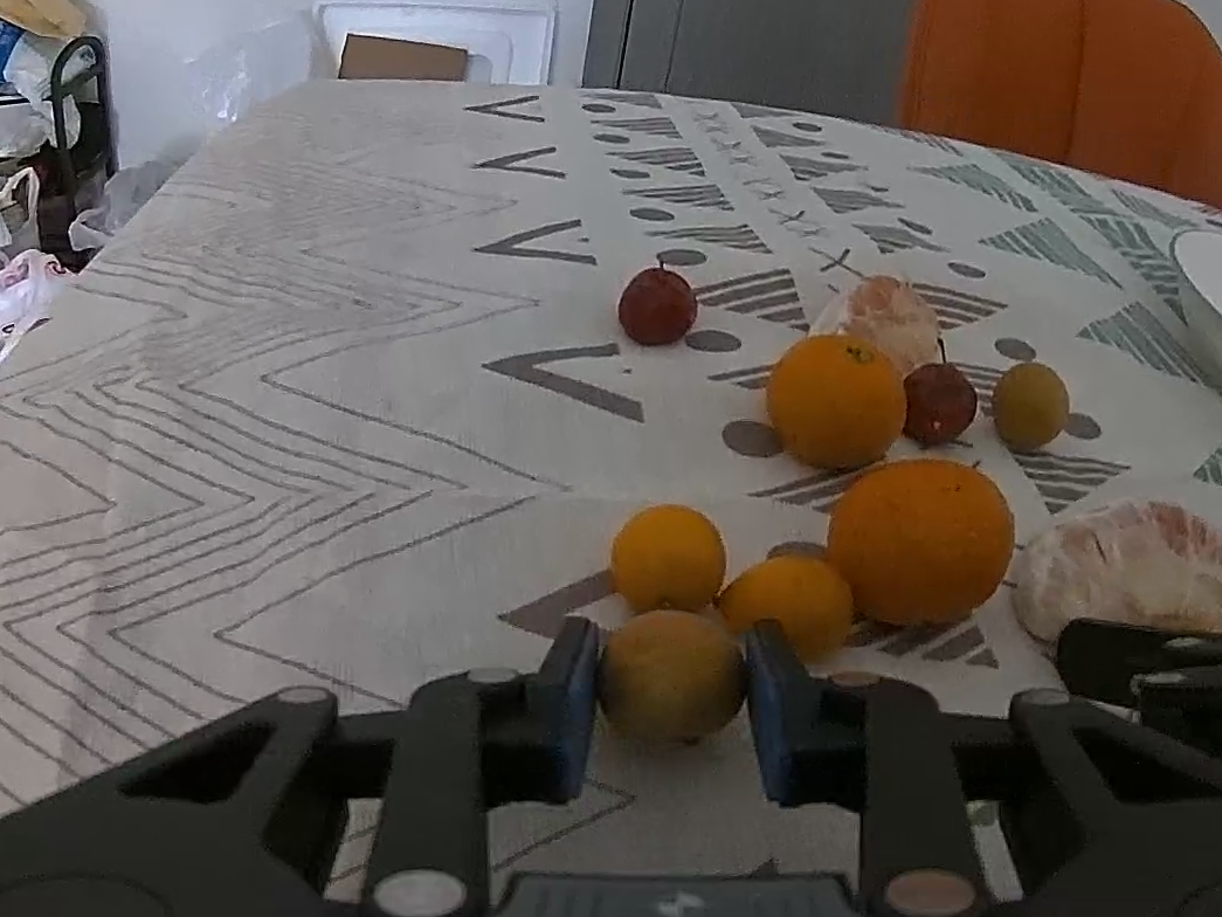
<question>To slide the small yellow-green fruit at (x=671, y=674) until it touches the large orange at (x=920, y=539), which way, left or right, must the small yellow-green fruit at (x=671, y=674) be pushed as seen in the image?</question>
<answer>Right</answer>
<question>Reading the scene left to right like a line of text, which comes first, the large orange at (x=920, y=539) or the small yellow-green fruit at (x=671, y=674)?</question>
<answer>The small yellow-green fruit</answer>
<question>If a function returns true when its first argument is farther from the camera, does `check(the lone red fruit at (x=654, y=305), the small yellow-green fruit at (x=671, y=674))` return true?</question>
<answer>Yes</answer>
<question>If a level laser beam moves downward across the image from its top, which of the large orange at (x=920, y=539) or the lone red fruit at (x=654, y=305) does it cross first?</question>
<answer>The lone red fruit</answer>
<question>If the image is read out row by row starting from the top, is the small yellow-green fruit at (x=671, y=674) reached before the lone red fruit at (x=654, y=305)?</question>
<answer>No</answer>
